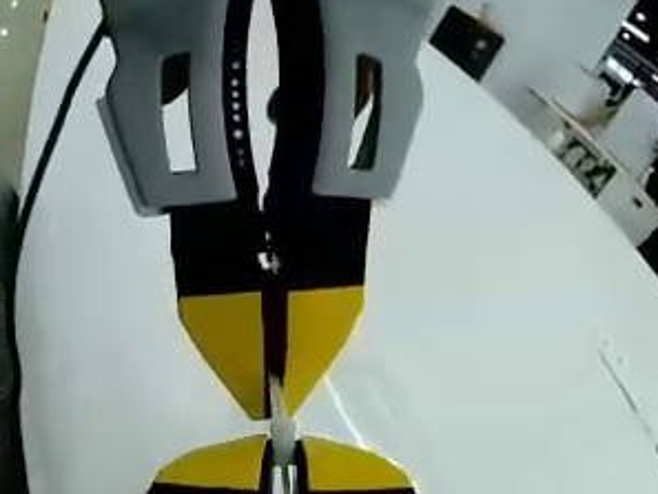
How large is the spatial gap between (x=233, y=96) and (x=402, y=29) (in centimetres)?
4.7

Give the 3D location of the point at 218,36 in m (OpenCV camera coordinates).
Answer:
(-0.026, -0.050, 0.101)

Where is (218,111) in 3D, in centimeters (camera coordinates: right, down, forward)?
(-2.7, -3.3, 10.8)

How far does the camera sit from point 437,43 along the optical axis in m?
2.44

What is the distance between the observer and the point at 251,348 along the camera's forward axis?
0.425ft

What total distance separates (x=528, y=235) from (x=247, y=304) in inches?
23.97

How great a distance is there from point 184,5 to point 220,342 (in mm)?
90

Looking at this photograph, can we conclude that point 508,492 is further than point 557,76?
No

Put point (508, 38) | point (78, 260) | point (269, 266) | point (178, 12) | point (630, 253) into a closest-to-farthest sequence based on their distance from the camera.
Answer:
point (178, 12), point (269, 266), point (78, 260), point (630, 253), point (508, 38)

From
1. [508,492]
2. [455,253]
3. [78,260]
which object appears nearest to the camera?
[78,260]

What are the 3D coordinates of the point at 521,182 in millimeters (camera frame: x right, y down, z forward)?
(364, -113, 823)

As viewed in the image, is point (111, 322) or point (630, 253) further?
point (630, 253)

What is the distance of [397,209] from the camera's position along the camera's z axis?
49.5cm

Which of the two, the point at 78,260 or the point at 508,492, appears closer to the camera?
the point at 78,260

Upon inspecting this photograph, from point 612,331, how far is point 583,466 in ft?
0.98

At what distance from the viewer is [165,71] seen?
4.06 inches

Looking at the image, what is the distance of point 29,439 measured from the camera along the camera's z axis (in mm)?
169

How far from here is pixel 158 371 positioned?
0.766 ft

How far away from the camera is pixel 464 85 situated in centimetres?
125.1

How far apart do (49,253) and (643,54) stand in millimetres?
5484

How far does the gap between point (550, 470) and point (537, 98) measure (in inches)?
104.91

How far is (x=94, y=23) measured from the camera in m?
0.47

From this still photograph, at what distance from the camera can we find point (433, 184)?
1.938 ft
